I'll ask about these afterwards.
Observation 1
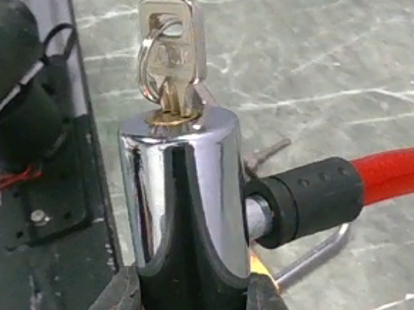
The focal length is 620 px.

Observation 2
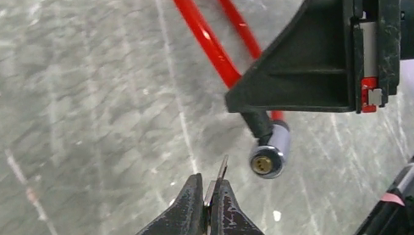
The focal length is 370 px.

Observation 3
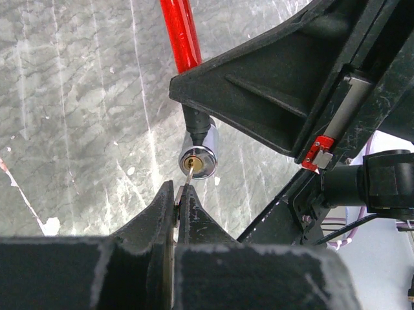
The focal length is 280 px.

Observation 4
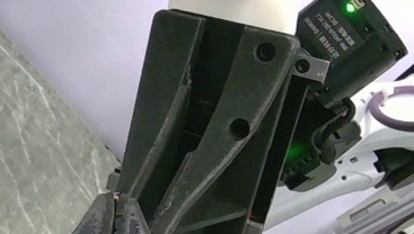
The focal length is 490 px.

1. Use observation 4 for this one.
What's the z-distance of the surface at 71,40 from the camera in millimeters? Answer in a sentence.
Seen from the camera, the surface at 71,40 lies at a depth of 794 millimeters.
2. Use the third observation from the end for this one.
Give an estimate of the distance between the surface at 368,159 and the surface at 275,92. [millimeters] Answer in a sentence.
The estimated distance from the surface at 275,92 to the surface at 368,159 is 287 millimeters.
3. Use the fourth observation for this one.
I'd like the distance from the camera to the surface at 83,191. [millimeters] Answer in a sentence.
The surface at 83,191 has a depth from the camera of 651 millimeters.
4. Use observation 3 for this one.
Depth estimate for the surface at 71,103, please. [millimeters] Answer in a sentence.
Measured from the camera, the surface at 71,103 is 226 millimeters away.
